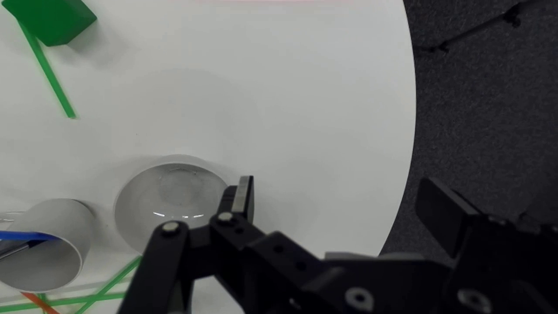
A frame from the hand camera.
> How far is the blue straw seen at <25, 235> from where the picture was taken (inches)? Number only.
12.3
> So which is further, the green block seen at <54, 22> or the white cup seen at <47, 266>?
white cup
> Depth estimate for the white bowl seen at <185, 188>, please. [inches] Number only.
17.7
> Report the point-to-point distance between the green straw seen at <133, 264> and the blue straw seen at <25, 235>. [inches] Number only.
7.7
